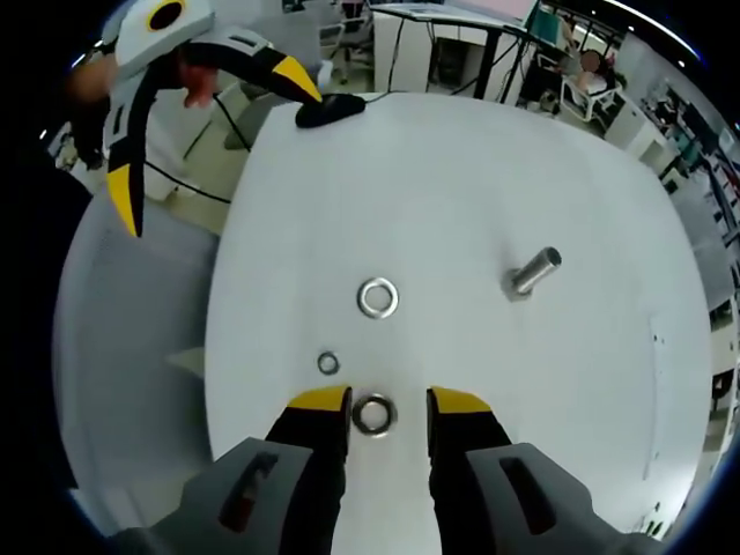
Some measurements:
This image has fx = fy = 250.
the small washer at (x=328, y=363) z distance from camera:
18.3 cm
pixel (x=392, y=405) camera depth:
17.0 cm
nearer the camera, pixel (x=391, y=125) or pixel (x=335, y=76):
pixel (x=391, y=125)
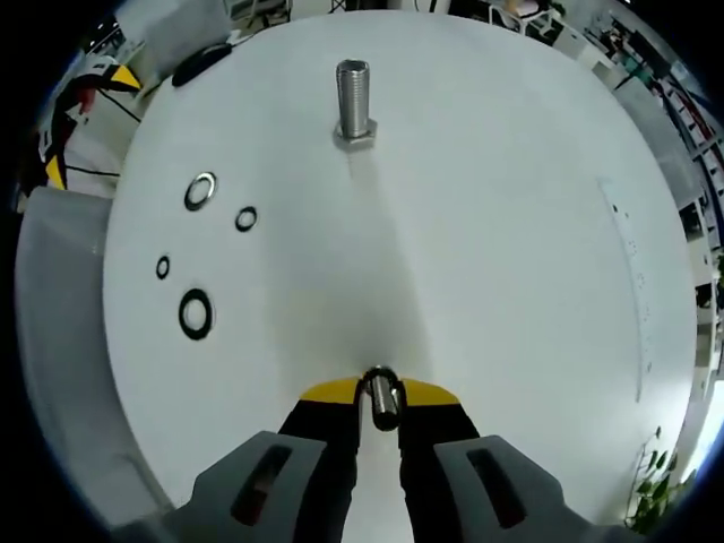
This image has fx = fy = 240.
pixel (x=298, y=114) z distance from camera:
16.3 cm
pixel (x=233, y=158) camera depth:
15.4 cm
nearer the camera, pixel (x=536, y=284) or pixel (x=304, y=102):
pixel (x=536, y=284)
